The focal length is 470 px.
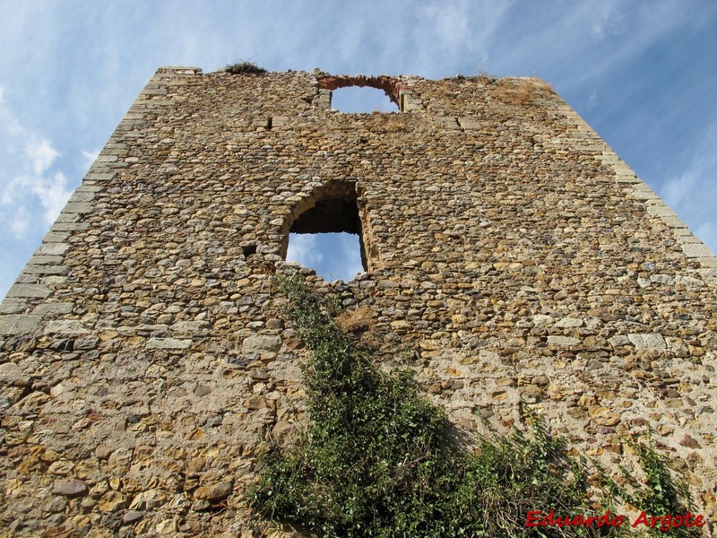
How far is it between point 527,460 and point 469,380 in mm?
779

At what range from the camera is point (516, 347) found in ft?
14.3

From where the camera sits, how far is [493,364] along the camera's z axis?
4230mm

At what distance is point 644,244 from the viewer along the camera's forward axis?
5371 millimetres

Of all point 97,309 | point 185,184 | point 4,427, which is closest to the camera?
point 4,427

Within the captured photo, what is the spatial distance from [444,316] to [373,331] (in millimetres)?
711

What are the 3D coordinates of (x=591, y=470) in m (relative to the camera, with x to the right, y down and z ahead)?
(1.81, 1.56, 3.65)

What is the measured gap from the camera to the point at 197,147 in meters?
6.19

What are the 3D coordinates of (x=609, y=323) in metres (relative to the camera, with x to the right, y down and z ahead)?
(2.46, 0.53, 4.62)

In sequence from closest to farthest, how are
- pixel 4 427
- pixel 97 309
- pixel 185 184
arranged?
pixel 4 427 → pixel 97 309 → pixel 185 184

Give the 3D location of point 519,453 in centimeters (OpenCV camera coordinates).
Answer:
(126, 144, 368)

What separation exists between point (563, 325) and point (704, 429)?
4.46ft

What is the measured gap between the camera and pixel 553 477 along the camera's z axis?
11.5 ft

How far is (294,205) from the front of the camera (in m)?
5.50

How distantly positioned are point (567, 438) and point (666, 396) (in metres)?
1.07

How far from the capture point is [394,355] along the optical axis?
4.25m

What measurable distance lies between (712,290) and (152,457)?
5.57 m

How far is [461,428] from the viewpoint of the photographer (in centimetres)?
383

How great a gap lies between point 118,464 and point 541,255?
4.43 meters

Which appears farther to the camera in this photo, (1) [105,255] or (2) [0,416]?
(1) [105,255]

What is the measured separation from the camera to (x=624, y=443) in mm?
3809

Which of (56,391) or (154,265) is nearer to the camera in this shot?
(56,391)

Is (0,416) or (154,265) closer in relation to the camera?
(0,416)
